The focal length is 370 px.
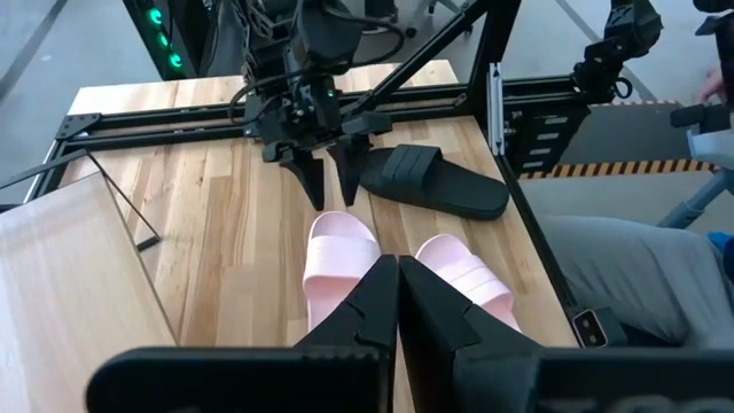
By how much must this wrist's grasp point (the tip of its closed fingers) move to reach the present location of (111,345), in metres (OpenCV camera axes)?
(-0.233, 0.099, 0.209)

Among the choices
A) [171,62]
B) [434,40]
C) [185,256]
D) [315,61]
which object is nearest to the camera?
[315,61]

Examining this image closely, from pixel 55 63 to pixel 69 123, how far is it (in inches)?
88.24

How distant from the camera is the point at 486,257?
53.6cm

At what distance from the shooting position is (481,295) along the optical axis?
1.422 ft

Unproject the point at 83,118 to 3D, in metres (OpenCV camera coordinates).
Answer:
(-0.519, -0.165, 0.666)

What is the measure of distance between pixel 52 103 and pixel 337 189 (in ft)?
7.558

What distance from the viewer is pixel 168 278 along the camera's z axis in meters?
0.513

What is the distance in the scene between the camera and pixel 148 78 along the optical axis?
2175mm

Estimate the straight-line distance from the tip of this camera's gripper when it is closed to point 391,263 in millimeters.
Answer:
13

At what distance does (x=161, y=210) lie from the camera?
0.579 meters

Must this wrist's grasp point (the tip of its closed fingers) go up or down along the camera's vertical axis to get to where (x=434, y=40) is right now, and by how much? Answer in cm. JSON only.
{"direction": "up", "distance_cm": 28.7}

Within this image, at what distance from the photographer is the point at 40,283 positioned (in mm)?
346

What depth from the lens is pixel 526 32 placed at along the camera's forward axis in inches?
100.53

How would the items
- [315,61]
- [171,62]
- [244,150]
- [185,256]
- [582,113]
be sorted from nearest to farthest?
[315,61]
[185,256]
[244,150]
[582,113]
[171,62]

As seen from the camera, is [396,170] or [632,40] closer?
[396,170]

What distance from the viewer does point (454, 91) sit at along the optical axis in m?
0.725

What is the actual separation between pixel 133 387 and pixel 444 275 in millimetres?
449

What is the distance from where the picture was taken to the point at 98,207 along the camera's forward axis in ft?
1.301

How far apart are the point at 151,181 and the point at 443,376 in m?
0.670

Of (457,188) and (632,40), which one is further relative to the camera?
(632,40)

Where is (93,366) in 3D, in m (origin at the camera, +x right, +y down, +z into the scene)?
(-0.232, 0.132, 0.308)

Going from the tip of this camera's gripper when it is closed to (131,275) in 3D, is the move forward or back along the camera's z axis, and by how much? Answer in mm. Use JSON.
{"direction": "forward", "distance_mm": 245}

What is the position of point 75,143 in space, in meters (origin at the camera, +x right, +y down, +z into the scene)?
(-0.506, -0.113, 0.631)

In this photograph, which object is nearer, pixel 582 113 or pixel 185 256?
pixel 185 256

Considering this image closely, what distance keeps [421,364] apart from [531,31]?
118.49 inches

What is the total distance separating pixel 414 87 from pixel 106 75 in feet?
7.526
